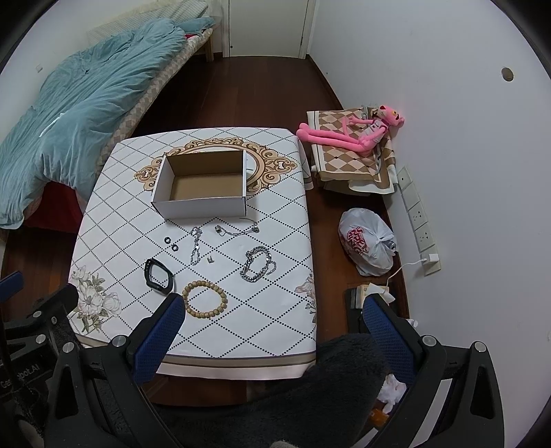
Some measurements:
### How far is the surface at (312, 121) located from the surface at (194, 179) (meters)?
It's about 0.755 m.

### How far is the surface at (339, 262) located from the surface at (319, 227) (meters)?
It's about 0.180 m.

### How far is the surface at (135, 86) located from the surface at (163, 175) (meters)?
It's about 0.570 m.

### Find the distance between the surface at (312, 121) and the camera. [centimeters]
The surface at (312, 121) sits about 94.3 cm away.

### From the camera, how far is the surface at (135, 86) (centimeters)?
I'd estimate 54.7 cm.

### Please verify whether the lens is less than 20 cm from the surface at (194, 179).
nope

